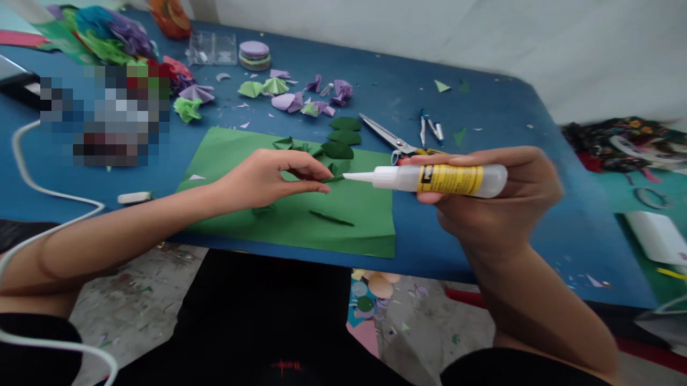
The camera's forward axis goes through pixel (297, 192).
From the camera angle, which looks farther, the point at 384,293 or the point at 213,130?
the point at 384,293

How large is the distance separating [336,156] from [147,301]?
1.276m

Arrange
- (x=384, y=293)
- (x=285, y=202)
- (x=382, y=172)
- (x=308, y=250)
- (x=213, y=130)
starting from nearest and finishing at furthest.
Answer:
1. (x=382, y=172)
2. (x=308, y=250)
3. (x=285, y=202)
4. (x=213, y=130)
5. (x=384, y=293)

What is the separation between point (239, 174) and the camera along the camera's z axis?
14.8cm

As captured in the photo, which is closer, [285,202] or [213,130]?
[285,202]

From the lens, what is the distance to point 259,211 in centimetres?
22.4

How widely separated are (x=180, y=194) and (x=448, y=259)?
12.83 inches

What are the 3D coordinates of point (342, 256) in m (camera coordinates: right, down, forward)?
(0.056, 0.106, 0.210)

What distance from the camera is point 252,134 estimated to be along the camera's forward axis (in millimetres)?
272

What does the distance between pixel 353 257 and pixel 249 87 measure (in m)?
0.381

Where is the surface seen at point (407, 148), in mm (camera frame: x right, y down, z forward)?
(179, -94, 275)

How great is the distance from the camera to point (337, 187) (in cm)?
25.0

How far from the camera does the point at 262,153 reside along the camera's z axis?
0.477 ft

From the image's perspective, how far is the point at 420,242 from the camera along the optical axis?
22.2 cm

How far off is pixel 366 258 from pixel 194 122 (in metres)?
0.361

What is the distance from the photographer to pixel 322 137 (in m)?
0.282

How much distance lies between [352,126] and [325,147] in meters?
0.080

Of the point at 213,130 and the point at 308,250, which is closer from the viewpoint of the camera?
the point at 308,250

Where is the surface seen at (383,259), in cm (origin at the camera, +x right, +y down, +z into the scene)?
(10.8, 11.2, 21.3)

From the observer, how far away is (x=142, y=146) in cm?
24.7

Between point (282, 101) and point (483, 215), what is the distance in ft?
1.058

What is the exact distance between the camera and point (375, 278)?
0.851 metres

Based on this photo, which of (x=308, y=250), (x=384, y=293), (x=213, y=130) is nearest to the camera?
(x=308, y=250)
